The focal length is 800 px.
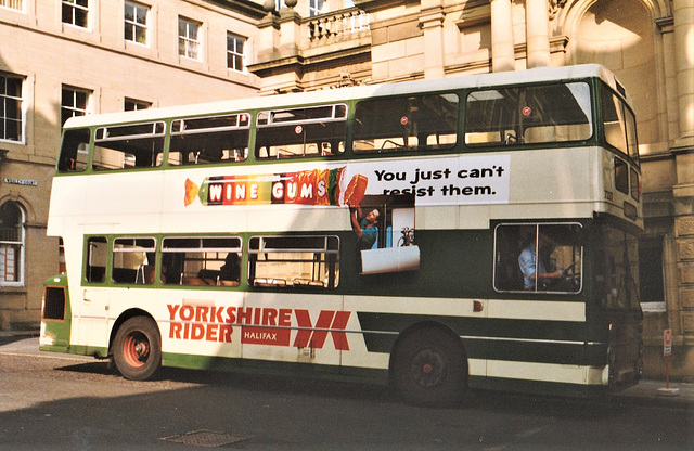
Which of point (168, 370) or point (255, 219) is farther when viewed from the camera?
point (168, 370)

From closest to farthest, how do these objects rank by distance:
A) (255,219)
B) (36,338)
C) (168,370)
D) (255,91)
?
1. (255,219)
2. (168,370)
3. (36,338)
4. (255,91)

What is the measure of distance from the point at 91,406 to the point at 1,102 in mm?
18641

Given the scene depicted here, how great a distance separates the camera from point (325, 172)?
1122cm

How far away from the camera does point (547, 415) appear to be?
1000cm

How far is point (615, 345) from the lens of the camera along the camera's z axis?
979cm

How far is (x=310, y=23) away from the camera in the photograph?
22859 millimetres

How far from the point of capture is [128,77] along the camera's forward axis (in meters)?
29.6

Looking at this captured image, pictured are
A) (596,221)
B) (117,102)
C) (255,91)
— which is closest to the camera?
(596,221)

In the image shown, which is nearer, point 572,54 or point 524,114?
point 524,114

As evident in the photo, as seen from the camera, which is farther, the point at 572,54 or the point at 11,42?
the point at 11,42

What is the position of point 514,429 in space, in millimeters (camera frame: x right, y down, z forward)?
(1869, 2280, 8883)

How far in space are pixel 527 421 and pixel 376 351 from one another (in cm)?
225

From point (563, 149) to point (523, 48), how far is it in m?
7.62

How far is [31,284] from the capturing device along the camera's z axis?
25.7 m

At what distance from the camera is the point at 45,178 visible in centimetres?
2633

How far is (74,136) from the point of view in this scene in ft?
44.7

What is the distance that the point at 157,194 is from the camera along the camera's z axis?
12.6m

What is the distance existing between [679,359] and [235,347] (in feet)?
25.8

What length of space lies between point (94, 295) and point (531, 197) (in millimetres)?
7378

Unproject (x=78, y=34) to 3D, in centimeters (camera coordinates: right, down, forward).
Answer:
(-939, -670, 2786)

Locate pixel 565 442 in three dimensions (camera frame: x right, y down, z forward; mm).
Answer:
(2230, 2219, 8125)

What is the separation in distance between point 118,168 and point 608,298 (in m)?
7.86
